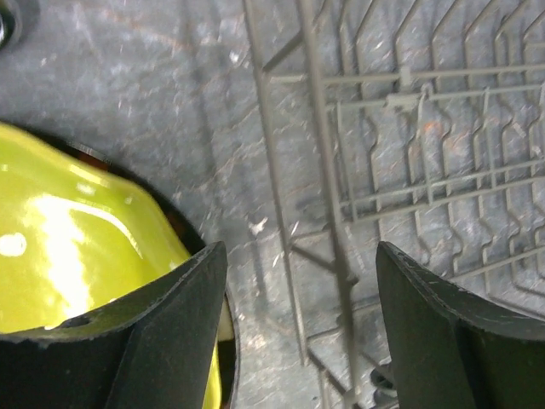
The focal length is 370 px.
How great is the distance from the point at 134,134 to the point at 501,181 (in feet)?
0.83

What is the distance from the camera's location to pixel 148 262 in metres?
0.16

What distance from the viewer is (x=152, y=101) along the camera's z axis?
0.19 metres

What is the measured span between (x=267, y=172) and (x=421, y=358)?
13.7 centimetres

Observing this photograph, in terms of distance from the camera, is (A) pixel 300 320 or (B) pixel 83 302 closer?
(B) pixel 83 302

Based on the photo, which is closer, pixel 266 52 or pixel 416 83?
pixel 266 52

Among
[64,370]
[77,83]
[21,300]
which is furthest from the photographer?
[77,83]

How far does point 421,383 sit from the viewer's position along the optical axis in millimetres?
90

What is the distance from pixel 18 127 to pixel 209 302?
124mm

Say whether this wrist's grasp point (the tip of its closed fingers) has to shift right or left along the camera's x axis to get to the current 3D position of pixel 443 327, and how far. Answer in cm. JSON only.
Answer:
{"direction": "right", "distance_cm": 2.4}

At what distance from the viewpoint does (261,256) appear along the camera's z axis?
212 millimetres

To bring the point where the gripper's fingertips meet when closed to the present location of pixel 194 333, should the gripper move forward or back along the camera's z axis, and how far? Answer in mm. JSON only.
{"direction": "back", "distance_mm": 42}

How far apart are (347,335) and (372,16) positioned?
7.88 inches

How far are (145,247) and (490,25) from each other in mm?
270

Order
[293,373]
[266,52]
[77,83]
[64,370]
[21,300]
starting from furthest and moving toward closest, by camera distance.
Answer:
[293,373] > [266,52] > [77,83] > [21,300] > [64,370]

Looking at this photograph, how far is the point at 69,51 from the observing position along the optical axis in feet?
0.58

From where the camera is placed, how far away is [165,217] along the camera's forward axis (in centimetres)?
15.3

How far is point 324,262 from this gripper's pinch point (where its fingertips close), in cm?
8.0

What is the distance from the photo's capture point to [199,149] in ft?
0.64

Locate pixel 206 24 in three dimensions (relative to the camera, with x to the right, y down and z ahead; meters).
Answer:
(-0.033, -0.093, 0.192)

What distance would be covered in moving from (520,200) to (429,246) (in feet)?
0.31

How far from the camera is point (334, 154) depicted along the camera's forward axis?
0.22 metres

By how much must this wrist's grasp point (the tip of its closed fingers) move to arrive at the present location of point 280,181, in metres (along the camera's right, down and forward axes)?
(-0.007, -0.032, 0.062)

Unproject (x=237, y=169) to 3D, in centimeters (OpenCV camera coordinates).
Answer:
(-1.9, -1.9, 20.3)

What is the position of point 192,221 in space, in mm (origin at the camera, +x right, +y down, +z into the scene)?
(-42, 9, 199)

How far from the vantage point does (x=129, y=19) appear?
0.18 metres
